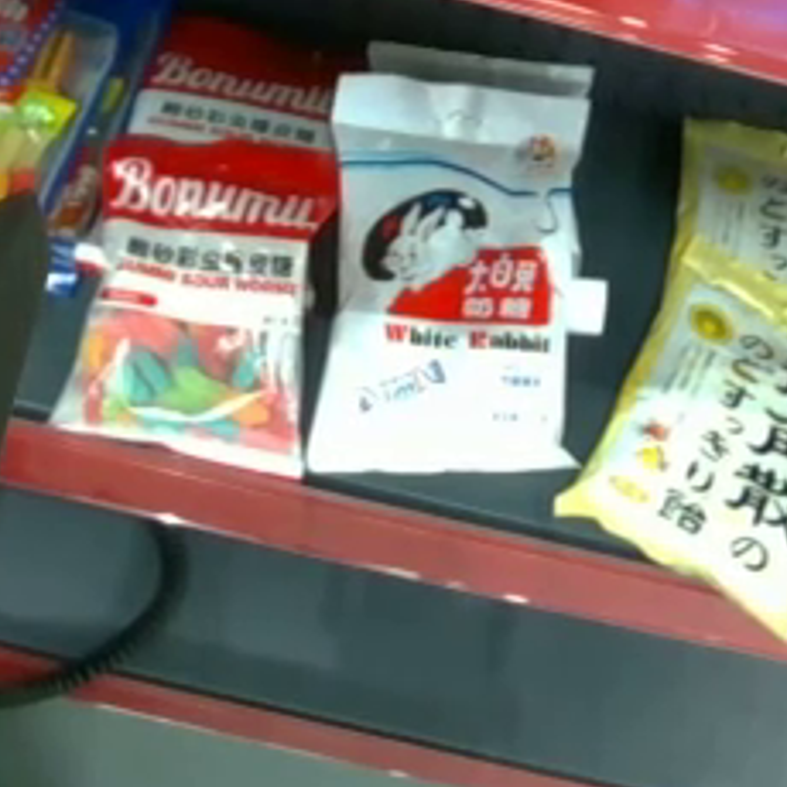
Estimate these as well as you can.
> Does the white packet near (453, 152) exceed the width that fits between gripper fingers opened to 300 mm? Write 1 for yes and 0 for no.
0
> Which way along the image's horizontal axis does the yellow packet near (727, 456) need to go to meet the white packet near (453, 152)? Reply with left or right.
left
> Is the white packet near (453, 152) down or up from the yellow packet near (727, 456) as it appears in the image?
up
